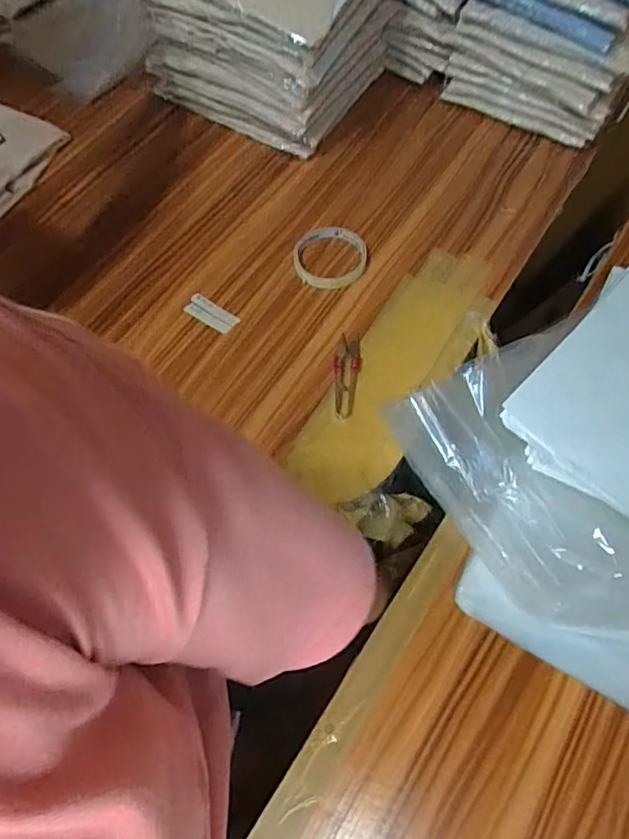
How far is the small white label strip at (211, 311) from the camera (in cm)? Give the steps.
Endpoints: (188, 301), (233, 328)
True size ~ 5.9 cm
Apparent size = sqrt((233 - 188)**2 + (328 - 301)**2) = 52 px
Focal length ~ 550 px
Depth = focal length * true size / apparent size = 550 * 5.9 / 52 = 62.4 cm
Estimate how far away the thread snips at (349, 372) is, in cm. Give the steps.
Endpoints: (351, 338), (340, 419)
True size ~ 8.6 cm
Apparent size = sqrt((351 - 340)**2 + (419 - 338)**2) = 82 px
Depth = focal length * true size / apparent size = 550 * 8.6 / 82 = 57.7 cm
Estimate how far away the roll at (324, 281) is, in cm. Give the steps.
Endpoints: (292, 258), (367, 258)
True size ~ 8.8 cm
Apparent size = 367 - 292 = 75 px
Depth = focal length * true size / apparent size = 550 * 8.8 / 75 = 64.5 cm
